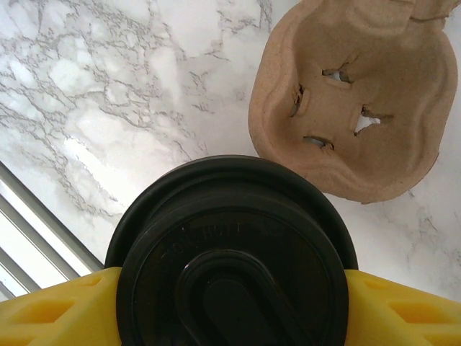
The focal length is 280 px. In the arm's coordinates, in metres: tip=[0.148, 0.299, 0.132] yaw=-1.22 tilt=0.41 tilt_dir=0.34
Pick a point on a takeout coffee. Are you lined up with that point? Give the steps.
Takeout coffee: at (230, 245)
Where the gripper would land: (232, 284)
Offset right in the picture ≈ 0.000 m
Offset up in the picture ≈ 0.016 m
Picture right, in the arm's axes = (cos(yaw), sin(yaw)) = (cos(-1.22), sin(-1.22)) = (0.344, -0.939)
Picture up, in the arm's axes = (-sin(yaw), cos(yaw)) = (0.939, 0.344)
Move = offset right × picture right + offset up × picture up = 0.000 × (0.344, -0.939) + 0.016 × (0.939, 0.344) = (0.015, 0.006) m
Target = tip + move = (0.148, 0.299) + (0.015, 0.006) = (0.163, 0.305) m
Distance to move = √(0.015² + 0.006²) = 0.016 m
Lined up (within 0.02 m)? 0.016 < 0.02, so yes
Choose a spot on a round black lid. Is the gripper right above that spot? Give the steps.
Round black lid: at (238, 216)
Where the gripper would land: (232, 284)
Offset right in the picture ≈ 0.001 m
Offset up in the picture ≈ 0.024 m
Picture right, in the arm's axes = (cos(yaw), sin(yaw)) = (cos(-1.22), sin(-1.22)) = (0.344, -0.939)
Picture up, in the arm's axes = (-sin(yaw), cos(yaw)) = (0.939, 0.344)
Move = offset right × picture right + offset up × picture up = 0.001 × (0.344, -0.939) + 0.024 × (0.939, 0.344) = (0.023, 0.007) m
Target = tip + move = (0.148, 0.299) + (0.023, 0.007) = (0.171, 0.306) m
Distance to move = √(0.023² + 0.007²) = 0.024 m
Lined up (within 0.02 m)? 0.024 ≥ 0.02, so no
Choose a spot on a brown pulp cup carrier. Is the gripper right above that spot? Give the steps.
Brown pulp cup carrier: at (354, 108)
Where the gripper would land: (232, 284)
Offset right in the picture ≈ 0.082 m
Offset up in the picture ≈ 0.079 m
Picture right, in the arm's axes = (cos(yaw), sin(yaw)) = (cos(-1.22), sin(-1.22)) = (0.344, -0.939)
Picture up, in the arm's axes = (-sin(yaw), cos(yaw)) = (0.939, 0.344)
Move = offset right × picture right + offset up × picture up = 0.082 × (0.344, -0.939) + 0.079 × (0.939, 0.344) = (0.102, -0.050) m
Target = tip + move = (0.148, 0.299) + (0.102, -0.050) = (0.250, 0.249) m
Distance to move = √(0.102² + (-0.050)²) = 0.114 m
Lined up (within 0.02 m)? 0.114 ≥ 0.02, so no
